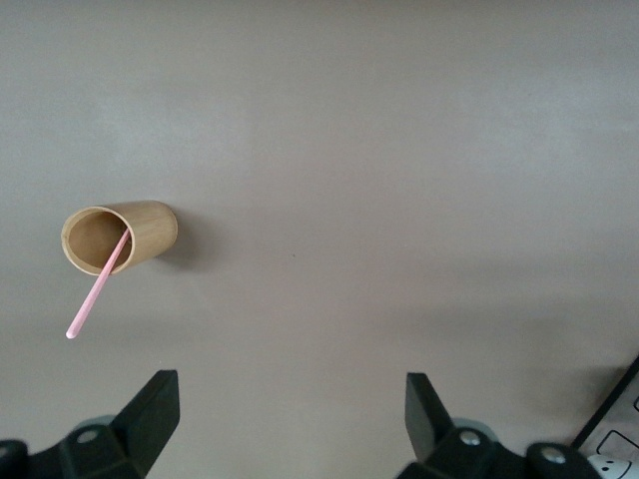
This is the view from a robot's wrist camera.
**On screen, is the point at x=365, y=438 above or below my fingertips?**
below

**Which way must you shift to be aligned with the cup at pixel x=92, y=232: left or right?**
left

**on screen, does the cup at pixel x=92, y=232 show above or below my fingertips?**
above

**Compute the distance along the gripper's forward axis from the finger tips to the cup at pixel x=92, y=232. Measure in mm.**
314

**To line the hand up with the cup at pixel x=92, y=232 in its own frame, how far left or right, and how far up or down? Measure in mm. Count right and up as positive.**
-267, 35

